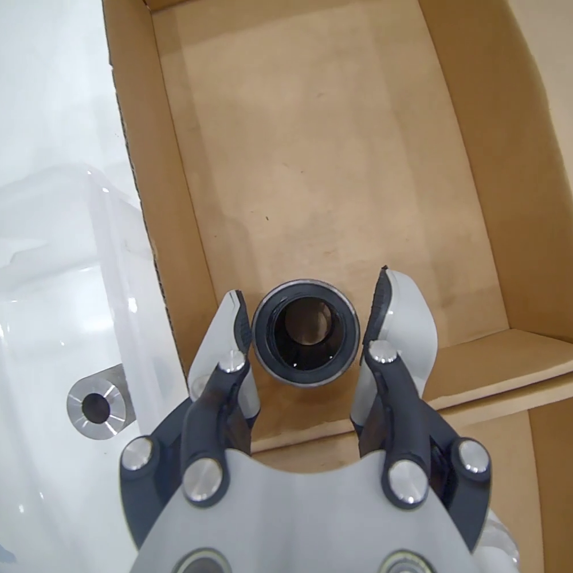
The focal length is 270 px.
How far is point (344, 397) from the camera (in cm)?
15.8
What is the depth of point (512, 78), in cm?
14.1
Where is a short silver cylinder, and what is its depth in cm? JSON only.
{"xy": [98, 407], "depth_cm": 15.4}
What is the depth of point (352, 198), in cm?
19.5
